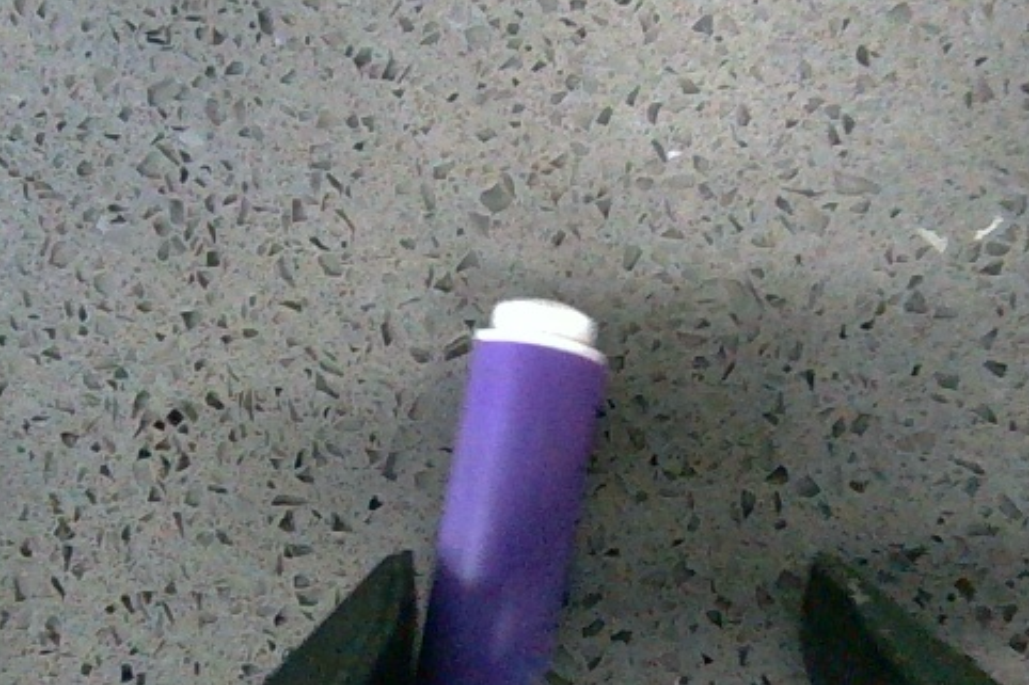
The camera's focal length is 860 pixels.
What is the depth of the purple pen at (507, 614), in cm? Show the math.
Physical size ~ 1.4 cm
Endpoints: (430, 600), (556, 624)
Apparent size = sqrt((556 - 430)**2 + (624 - 600)**2) = 128 px
Depth = focal length * physical size / apparent size = 860 * 1.4 / 128 = 9.4 cm
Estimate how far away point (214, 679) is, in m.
0.107
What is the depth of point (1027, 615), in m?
0.099
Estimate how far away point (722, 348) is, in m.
0.104
